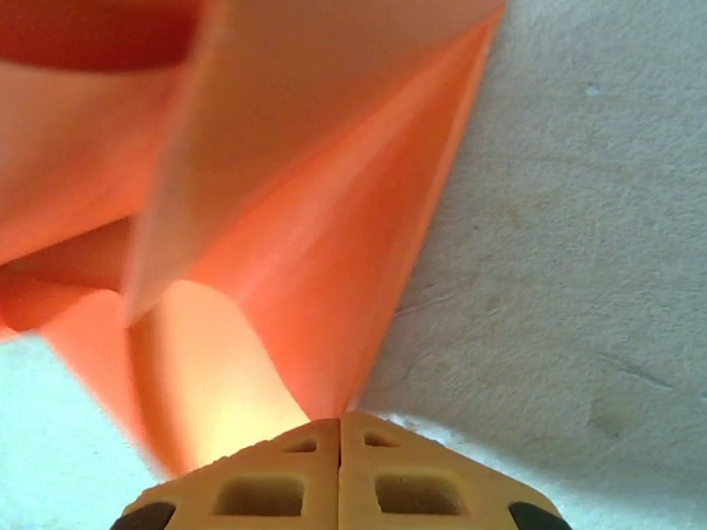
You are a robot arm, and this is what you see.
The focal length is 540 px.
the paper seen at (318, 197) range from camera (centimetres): 9.3
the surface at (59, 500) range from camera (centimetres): 16.8
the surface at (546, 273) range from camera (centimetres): 8.4
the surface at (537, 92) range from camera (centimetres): 7.7
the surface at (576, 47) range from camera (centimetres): 7.4
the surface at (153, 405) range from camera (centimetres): 12.5
